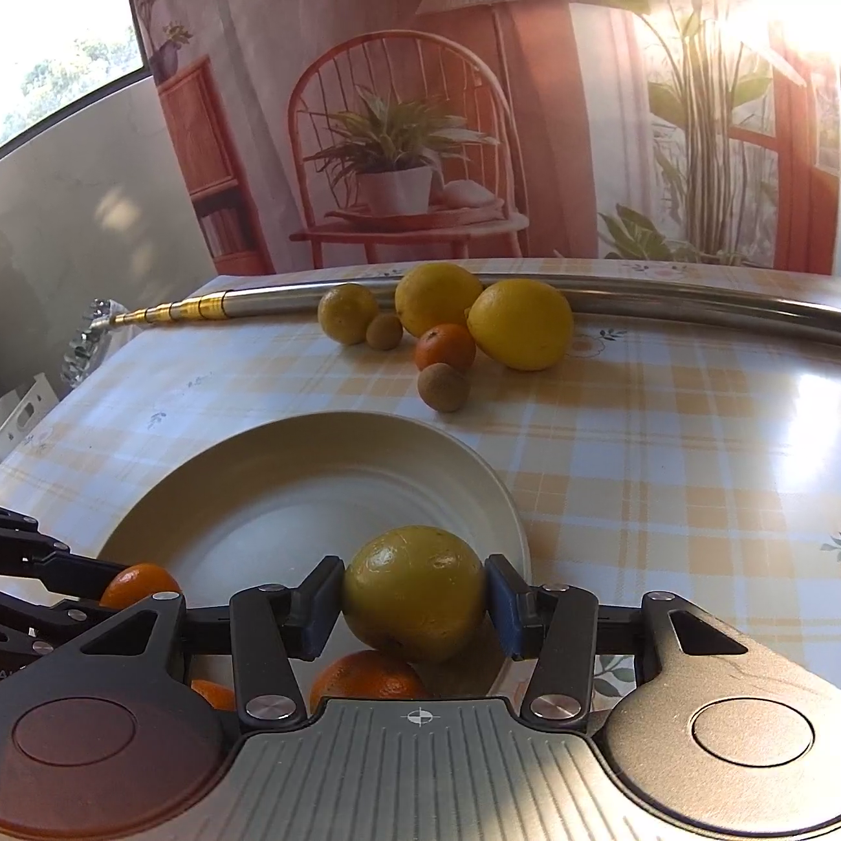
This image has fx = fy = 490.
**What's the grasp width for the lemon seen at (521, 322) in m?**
About 0.060 m

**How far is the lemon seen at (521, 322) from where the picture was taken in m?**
About 0.259 m

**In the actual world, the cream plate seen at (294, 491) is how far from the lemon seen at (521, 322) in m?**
About 0.152 m

